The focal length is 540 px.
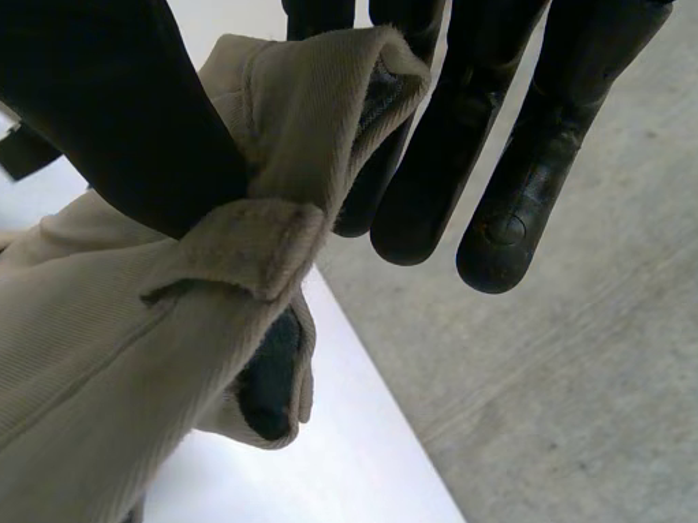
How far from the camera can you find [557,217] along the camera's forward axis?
0.736 meters

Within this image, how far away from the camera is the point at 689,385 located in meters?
0.609

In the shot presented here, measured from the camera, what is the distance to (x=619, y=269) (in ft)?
2.226

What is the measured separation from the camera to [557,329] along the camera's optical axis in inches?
27.67

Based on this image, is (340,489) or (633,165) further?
(633,165)

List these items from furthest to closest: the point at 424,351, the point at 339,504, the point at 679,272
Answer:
1. the point at 424,351
2. the point at 679,272
3. the point at 339,504

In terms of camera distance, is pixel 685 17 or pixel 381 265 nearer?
pixel 685 17

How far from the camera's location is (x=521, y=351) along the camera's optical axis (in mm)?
722

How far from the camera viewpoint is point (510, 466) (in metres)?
0.696

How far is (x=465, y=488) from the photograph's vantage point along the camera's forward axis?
721 mm

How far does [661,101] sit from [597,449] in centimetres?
44.0

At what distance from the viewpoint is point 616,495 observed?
0.623m

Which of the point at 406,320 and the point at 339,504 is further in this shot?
the point at 406,320

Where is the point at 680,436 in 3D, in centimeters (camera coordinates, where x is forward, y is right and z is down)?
(60.2, 36.8, 19.4)

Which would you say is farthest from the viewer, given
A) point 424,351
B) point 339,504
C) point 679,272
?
point 424,351

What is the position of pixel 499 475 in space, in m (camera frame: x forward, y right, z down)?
(0.700, 0.196, 0.280)

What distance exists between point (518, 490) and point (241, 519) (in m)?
0.406

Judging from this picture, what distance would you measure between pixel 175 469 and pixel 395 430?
0.384 meters

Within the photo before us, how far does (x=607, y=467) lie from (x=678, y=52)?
0.522m

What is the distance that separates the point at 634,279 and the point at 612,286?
25 millimetres

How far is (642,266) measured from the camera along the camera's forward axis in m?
0.664

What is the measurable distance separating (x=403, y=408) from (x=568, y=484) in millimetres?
241

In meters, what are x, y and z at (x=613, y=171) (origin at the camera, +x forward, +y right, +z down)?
(0.709, 0.341, -0.116)
